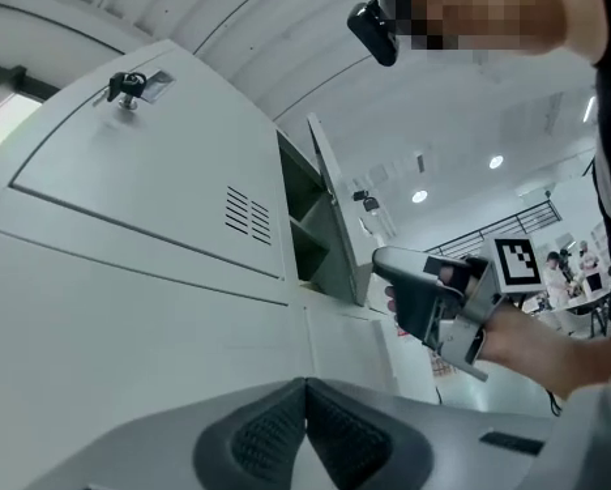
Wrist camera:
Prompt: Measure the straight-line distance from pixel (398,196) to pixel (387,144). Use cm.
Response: I'd say 434.8 cm.

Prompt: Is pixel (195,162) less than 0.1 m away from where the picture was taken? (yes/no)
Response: no

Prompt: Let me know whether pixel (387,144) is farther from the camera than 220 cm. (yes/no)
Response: no

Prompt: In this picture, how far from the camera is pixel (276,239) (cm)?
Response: The camera is 26.2 cm from pixel (276,239).

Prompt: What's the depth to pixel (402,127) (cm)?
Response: Pixel (402,127) sits about 153.8 cm away.

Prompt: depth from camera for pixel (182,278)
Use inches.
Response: It's about 5.2 in away.

